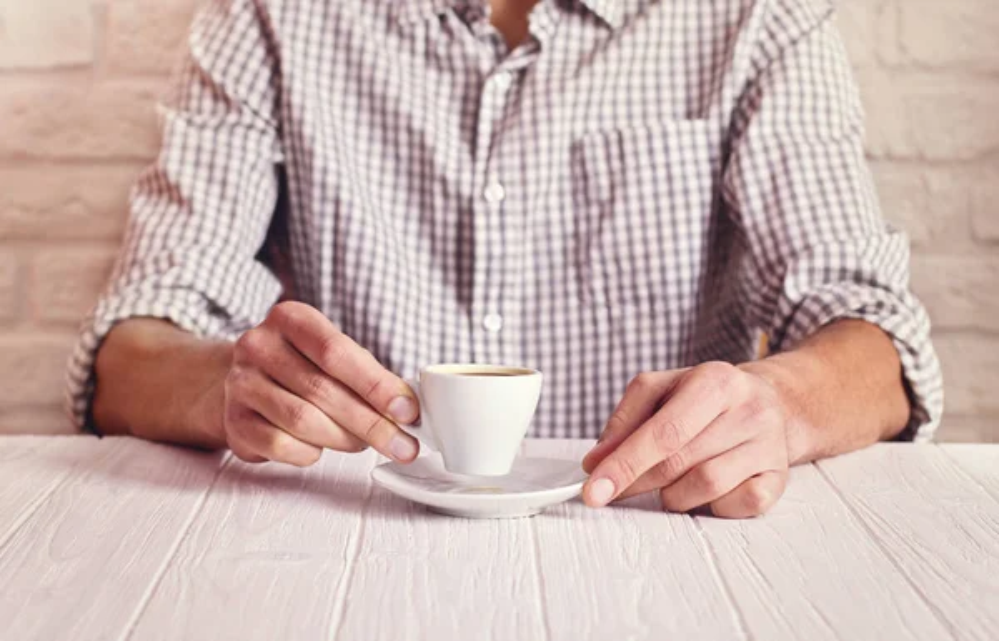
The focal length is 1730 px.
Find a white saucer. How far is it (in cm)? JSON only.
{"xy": [483, 490], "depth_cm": 99.0}
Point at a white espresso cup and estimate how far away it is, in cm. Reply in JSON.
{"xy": [475, 415], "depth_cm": 96.5}
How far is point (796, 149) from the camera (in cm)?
139.6
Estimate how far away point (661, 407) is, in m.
1.002
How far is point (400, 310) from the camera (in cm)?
143.2
